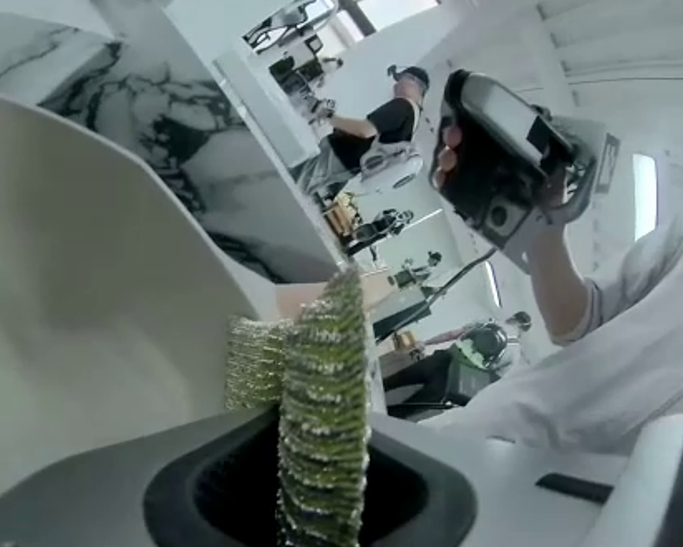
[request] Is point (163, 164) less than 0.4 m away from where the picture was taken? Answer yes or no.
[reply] yes
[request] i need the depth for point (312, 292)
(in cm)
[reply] 15.8
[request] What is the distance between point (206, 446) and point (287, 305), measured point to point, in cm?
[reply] 9.1
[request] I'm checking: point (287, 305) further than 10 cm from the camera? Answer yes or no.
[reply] yes
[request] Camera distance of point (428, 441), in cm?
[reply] 6.9
